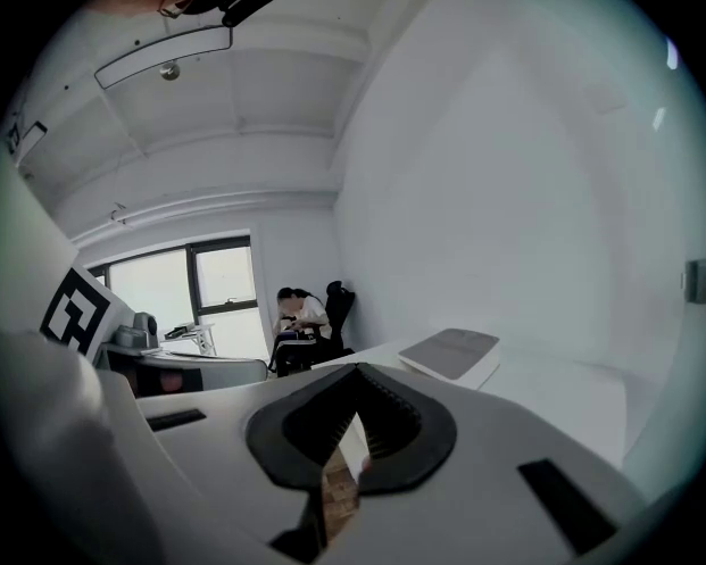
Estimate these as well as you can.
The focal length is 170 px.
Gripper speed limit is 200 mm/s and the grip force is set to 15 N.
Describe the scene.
A fisheye view shows a white-walled room with dark-framed windows and a ceiling with long light fixtures. A person with dark hair and a light top sits near the far corner, looking down. Dark gripper jaws are in the foreground, with a grey-topped box on a white surface beyond them.

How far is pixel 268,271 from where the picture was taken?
1.88 m

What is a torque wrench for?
It tightens a bolt or nut to a chosen torque.

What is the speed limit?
200 mm/s

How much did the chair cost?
Can't tell from the photo.

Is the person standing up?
No, they're sitting.

